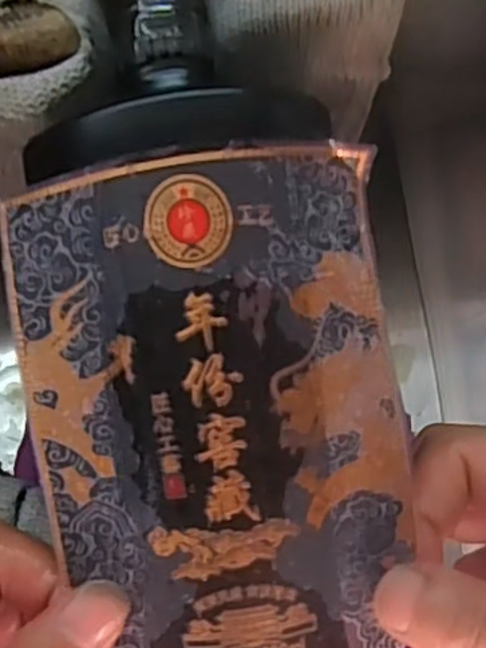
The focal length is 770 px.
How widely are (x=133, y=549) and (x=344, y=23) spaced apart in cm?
14.3

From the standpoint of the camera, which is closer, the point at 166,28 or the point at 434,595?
the point at 434,595

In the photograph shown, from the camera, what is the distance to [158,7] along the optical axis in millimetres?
213

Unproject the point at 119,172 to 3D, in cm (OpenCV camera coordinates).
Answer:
(-2.8, -3.3, 18.1)

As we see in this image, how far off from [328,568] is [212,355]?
6.1 centimetres

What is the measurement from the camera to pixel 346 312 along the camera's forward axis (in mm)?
192

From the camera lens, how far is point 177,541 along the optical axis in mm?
179

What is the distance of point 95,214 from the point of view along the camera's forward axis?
183 mm

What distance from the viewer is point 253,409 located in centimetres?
17.9

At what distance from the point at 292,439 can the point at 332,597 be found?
4.2 centimetres

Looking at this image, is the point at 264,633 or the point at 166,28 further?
the point at 166,28

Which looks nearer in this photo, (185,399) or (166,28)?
(185,399)

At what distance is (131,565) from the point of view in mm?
185

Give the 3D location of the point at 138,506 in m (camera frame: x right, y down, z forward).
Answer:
(-0.026, 0.045, 0.183)

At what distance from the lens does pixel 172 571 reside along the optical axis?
180 mm

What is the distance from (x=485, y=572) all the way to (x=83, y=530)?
136 millimetres

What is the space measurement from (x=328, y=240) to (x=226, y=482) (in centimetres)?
6.3

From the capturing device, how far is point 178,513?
0.588 feet

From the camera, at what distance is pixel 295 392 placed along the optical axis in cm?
18.4

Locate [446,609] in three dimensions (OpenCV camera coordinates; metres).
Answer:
(0.049, 0.068, 0.176)
